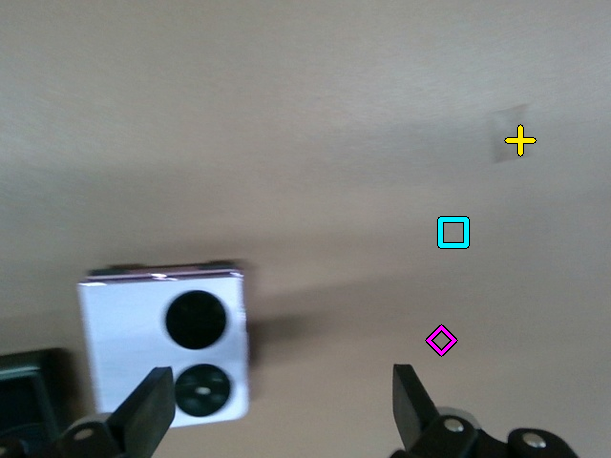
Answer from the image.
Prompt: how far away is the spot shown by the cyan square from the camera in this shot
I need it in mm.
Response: 214

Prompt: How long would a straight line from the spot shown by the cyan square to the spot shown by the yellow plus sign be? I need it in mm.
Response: 64

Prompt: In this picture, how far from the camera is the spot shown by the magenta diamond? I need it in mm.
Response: 229

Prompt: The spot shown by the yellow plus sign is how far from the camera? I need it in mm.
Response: 209

